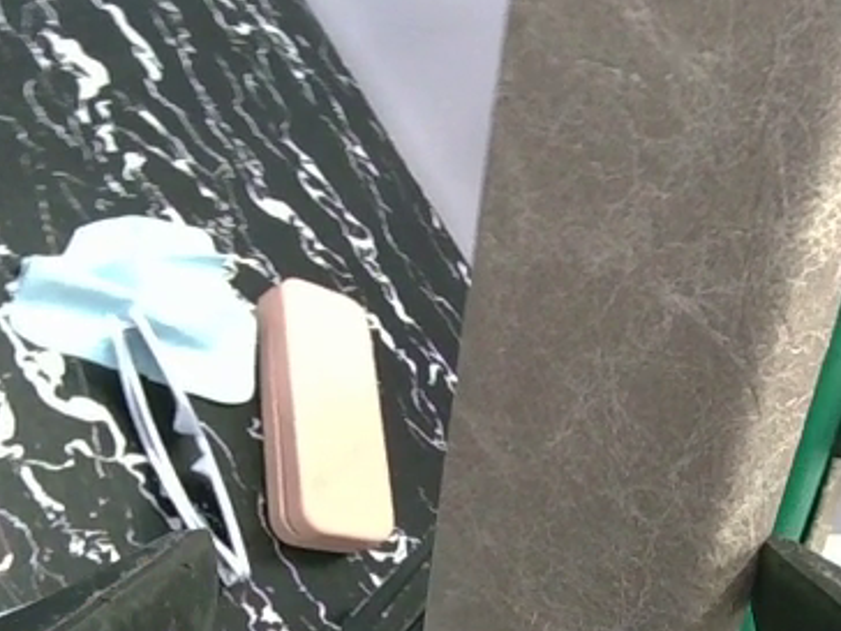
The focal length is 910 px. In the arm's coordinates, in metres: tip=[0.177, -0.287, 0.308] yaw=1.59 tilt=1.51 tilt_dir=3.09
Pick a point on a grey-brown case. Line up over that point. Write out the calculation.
Grey-brown case: at (710, 70)
Where the gripper would land: (480, 557)
Error right in the picture: about -0.028 m, after correcting for the viewing angle (in raw pixels, the point is right of the landing spot)
Error up in the picture: about 0.038 m
Picture right, in the arm's axes = (cos(yaw), sin(yaw)) = (cos(1.59), sin(1.59)) = (-0.019, 1.000)
Picture up, in the arm's axes = (-sin(yaw), cos(yaw)) = (-1.000, -0.019)
Move = error right * picture right + error up * picture up = -0.028 * (-0.019, 1.000) + 0.038 * (-1.000, -0.019) = (-0.037, -0.029) m
New position = tip + move = (0.177, -0.287) + (-0.037, -0.029) = (0.140, -0.316) m
Distance to move = sqrt((-0.037)^2 + (-0.029)^2) = 0.047 m
Lined up before moving (within 0.02 m)? 0.047 >= 0.02, so no
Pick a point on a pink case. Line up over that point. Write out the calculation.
Pink case: at (326, 461)
Where the gripper would land: (480, 557)
Error right in the picture: about 0.161 m, after correcting for the viewing angle (in raw pixels, the point is left of the landing spot)
Error up in the picture: about 0.212 m
Picture right, in the arm's axes = (cos(yaw), sin(yaw)) = (cos(1.59), sin(1.59)) = (-0.019, 1.000)
Picture up, in the arm's axes = (-sin(yaw), cos(yaw)) = (-1.000, -0.019)
Move = error right * picture right + error up * picture up = 0.161 * (-0.019, 1.000) + 0.212 * (-1.000, -0.019) = (-0.215, 0.157) m
New position = tip + move = (0.177, -0.287) + (-0.215, 0.157) = (-0.038, -0.130) m
Distance to move = sqrt((-0.215)^2 + 0.157^2) = 0.266 m
Lined up before moving (within 0.02 m)? 0.266 >= 0.02, so no
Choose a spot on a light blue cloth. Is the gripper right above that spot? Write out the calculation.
Light blue cloth: at (125, 264)
Where the gripper would land: (480, 557)
Error right in the picture: about 0.029 m, after correcting for the viewing angle (in raw pixels, the point is left of the landing spot)
Error up in the picture: about 0.279 m
Picture right, in the arm's axes = (cos(yaw), sin(yaw)) = (cos(1.59), sin(1.59)) = (-0.019, 1.000)
Picture up, in the arm's axes = (-sin(yaw), cos(yaw)) = (-1.000, -0.019)
Move = error right * picture right + error up * picture up = 0.029 * (-0.019, 1.000) + 0.279 * (-1.000, -0.019) = (-0.280, 0.024) m
New position = tip + move = (0.177, -0.287) + (-0.280, 0.024) = (-0.103, -0.263) m
Distance to move = sqrt((-0.280)^2 + 0.024^2) = 0.281 m
Lined up (within 0.02 m)? 0.281 >= 0.02, so no
